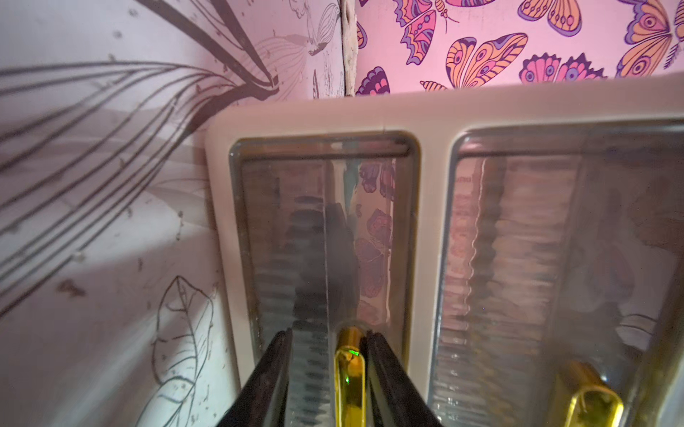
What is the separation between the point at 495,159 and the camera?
0.075 meters

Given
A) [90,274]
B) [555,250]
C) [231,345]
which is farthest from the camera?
[231,345]

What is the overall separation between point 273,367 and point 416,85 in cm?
65.3

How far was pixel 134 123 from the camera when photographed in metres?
0.067

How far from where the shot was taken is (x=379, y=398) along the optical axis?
75mm

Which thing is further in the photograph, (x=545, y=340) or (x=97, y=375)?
(x=545, y=340)

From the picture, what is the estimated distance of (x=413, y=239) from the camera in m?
0.084

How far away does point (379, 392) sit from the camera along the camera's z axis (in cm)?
7.5

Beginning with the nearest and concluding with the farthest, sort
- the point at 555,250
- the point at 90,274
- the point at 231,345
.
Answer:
the point at 90,274 → the point at 555,250 → the point at 231,345

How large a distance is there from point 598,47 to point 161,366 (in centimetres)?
81.8

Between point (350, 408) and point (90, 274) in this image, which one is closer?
point (90, 274)

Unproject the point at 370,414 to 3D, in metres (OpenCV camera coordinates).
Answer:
(0.011, 0.074, 0.096)

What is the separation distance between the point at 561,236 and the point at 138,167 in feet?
0.431

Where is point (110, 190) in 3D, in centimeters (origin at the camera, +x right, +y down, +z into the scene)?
(-6.2, -0.6, 6.1)

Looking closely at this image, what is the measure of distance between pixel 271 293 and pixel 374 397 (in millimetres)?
53

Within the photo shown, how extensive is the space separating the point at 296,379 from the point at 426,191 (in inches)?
3.60

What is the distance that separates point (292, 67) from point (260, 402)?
198mm

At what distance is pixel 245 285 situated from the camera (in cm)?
10.3

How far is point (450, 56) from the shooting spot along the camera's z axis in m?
0.566

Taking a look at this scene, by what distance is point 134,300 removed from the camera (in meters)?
0.069

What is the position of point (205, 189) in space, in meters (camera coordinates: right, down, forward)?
(-0.056, -0.009, 0.097)

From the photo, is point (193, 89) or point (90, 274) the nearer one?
point (90, 274)

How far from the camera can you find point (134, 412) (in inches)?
2.76
